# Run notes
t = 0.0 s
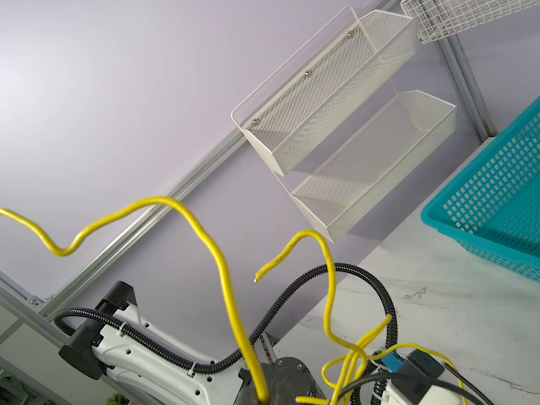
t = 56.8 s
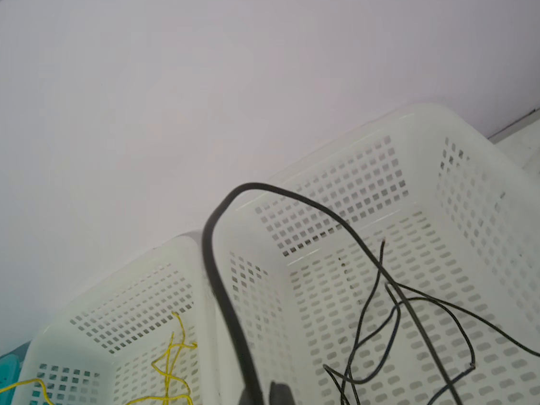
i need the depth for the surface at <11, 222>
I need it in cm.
about 32.1 centimetres
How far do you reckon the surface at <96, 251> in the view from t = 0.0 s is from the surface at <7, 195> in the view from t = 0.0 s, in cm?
about 17.8 centimetres
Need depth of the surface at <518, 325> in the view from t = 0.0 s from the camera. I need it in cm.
about 44.9 centimetres
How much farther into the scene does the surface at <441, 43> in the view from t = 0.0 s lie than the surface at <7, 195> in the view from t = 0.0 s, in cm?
about 16.5 centimetres
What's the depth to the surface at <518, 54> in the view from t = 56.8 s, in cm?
about 35.6 centimetres
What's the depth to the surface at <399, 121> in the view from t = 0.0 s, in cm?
about 72.7 centimetres
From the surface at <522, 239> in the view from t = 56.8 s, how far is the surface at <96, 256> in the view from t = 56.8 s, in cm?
about 41.7 centimetres
